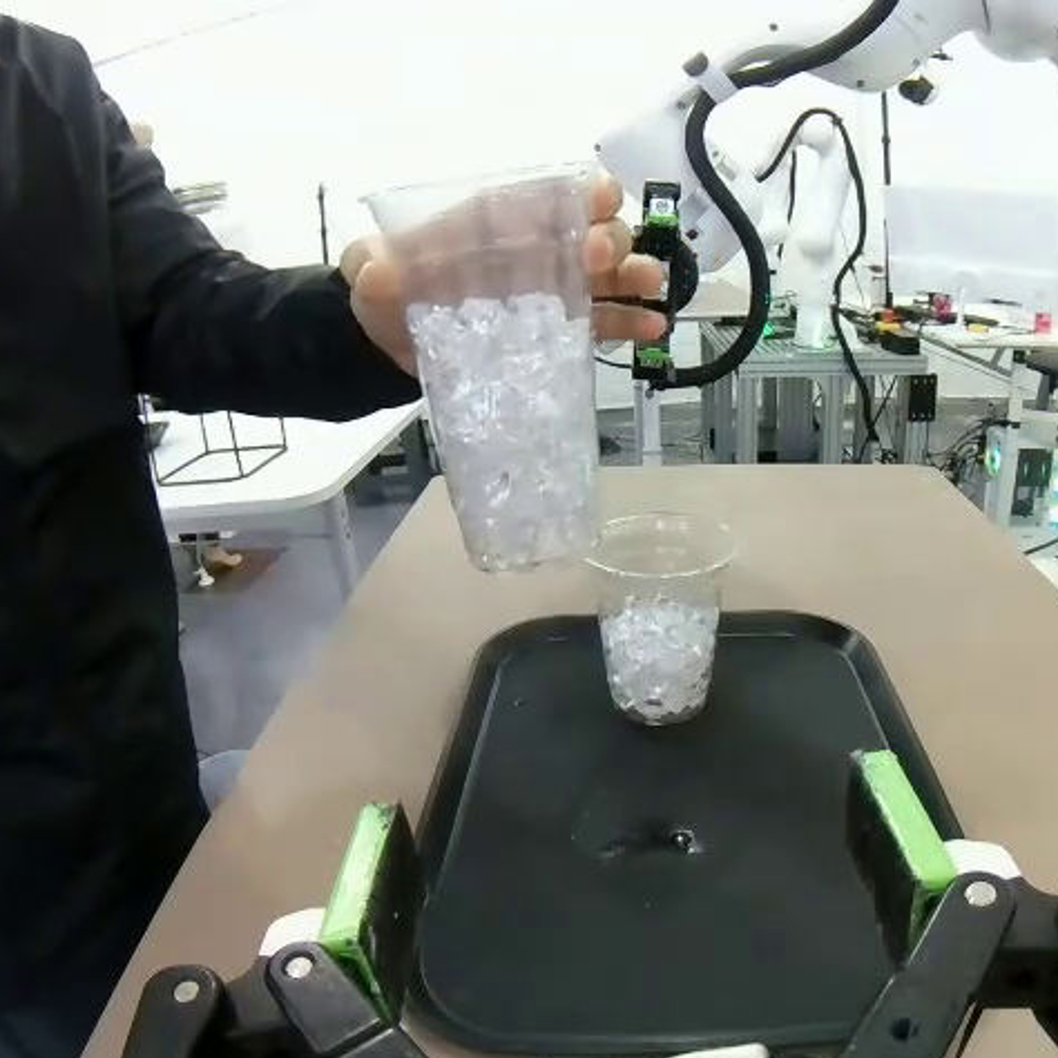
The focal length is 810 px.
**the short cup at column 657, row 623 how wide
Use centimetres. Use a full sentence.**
The short cup at column 657, row 623 has a width of 6.6 cm.

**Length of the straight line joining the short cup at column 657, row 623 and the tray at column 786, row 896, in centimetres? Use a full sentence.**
The vector from the short cup at column 657, row 623 to the tray at column 786, row 896 has a length of 15.9 cm.

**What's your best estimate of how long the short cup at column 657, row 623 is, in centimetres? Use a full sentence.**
The overall length of the short cup at column 657, row 623 works out to 12.6 cm.

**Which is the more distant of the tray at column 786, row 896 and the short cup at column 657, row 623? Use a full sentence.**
Between the tray at column 786, row 896 and the short cup at column 657, row 623, the object deeper in the scene is the short cup.

